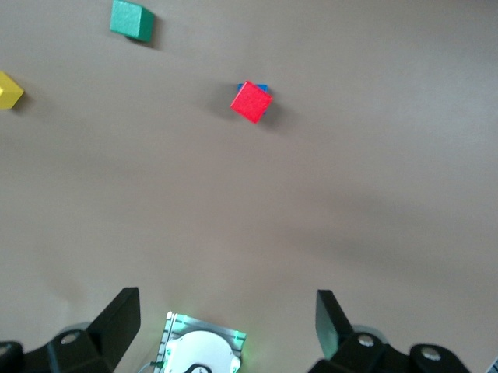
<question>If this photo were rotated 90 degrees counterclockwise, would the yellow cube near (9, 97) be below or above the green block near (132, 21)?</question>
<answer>below</answer>
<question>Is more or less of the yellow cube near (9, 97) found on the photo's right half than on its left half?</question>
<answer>less</answer>
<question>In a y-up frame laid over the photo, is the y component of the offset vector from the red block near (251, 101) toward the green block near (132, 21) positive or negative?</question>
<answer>positive</answer>
